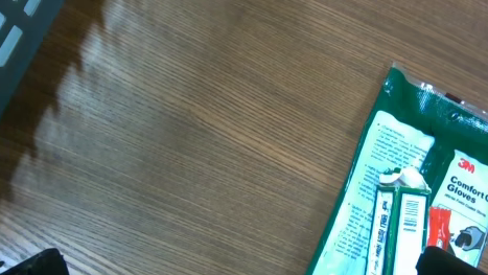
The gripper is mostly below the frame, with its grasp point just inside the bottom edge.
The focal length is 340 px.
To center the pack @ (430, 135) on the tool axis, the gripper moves 15 cm right and 4 cm down.
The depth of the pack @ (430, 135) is 28 cm.
